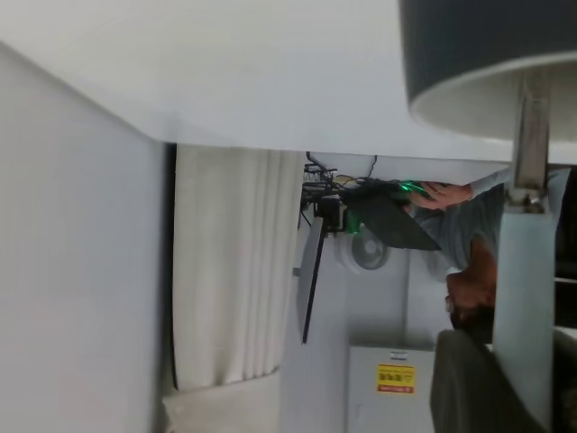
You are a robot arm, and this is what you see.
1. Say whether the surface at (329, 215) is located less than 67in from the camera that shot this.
Nope.
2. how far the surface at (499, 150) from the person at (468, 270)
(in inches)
About 53.3in.
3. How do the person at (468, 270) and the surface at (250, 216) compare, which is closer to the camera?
The surface at (250, 216).
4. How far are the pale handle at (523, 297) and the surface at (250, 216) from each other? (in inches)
About 25.4in.
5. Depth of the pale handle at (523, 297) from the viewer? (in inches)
About 4.3in.
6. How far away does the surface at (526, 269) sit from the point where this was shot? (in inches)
About 4.3in.
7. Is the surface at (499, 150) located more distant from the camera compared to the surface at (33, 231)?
Yep.
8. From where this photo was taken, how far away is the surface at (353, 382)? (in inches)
About 123.4in.
